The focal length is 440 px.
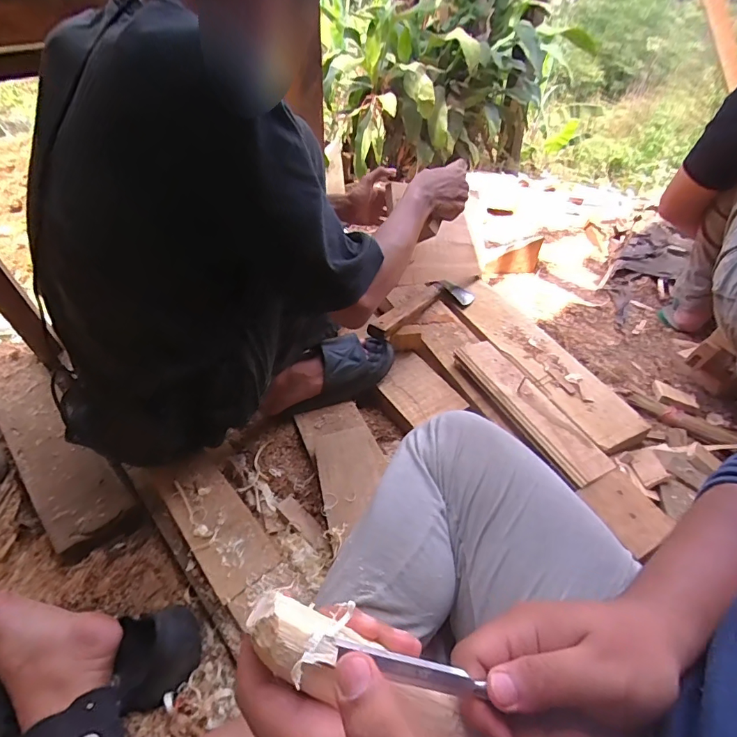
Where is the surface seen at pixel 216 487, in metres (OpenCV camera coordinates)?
(-0.241, 0.188, 0.701)

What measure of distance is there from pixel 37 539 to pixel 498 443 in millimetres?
738

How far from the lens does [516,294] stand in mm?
1103

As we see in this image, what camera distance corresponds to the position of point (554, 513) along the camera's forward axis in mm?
524

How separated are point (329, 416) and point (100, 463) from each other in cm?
40.4

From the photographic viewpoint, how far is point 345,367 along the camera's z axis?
2.756 feet

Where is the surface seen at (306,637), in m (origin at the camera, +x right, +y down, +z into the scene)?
(-0.029, 0.128, 0.211)

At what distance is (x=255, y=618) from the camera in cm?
21.4

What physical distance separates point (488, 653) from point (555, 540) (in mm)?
285

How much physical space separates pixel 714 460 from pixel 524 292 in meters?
0.545

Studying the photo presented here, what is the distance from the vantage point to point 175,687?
55.8cm

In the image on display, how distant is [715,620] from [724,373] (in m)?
0.801

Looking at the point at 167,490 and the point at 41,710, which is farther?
the point at 167,490

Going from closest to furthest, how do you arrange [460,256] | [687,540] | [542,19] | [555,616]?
[555,616] → [687,540] → [460,256] → [542,19]

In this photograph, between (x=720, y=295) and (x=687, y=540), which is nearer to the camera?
(x=687, y=540)

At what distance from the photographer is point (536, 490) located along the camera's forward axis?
21.28 inches

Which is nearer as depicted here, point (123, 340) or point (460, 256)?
point (123, 340)

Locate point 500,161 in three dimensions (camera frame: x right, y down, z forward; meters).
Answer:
(0.637, -1.000, 2.132)

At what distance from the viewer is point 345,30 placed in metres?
1.613

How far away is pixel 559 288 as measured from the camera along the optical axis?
114.6cm

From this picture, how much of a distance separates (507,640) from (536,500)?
0.295 m

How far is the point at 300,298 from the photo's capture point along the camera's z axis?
66.9cm

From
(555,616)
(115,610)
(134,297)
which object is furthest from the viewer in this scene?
(115,610)
